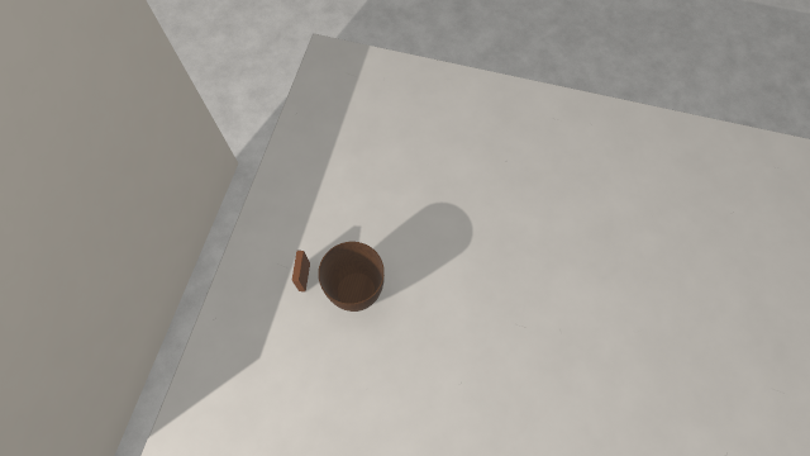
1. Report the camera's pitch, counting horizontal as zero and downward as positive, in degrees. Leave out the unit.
68
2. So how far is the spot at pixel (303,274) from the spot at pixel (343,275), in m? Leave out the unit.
0.058
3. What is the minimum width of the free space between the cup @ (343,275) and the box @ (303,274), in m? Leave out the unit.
0.030
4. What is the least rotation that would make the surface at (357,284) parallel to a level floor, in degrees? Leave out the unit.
0
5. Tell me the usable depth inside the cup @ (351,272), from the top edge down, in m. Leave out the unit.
0.083
